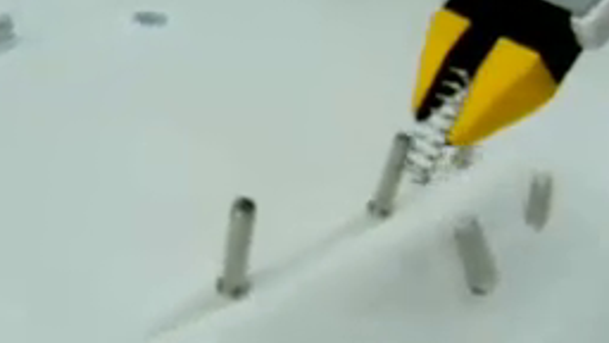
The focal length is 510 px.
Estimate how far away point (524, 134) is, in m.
0.46
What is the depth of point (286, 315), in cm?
24.2
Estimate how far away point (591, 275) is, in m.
0.30
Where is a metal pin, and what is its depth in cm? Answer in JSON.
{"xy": [479, 270], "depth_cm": 28.8}
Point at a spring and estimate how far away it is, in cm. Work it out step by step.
Position in the image: (438, 125)
Endpoints: (414, 176), (465, 74)
Size in pixels = sqrt((465 - 414)^2 + (176 - 74)^2) = 114 px
Physical size: about 4.8 cm
Distance from the camera = focal length * physical size / size in pixels = 510 * 4.8 / 114 = 21.5 cm
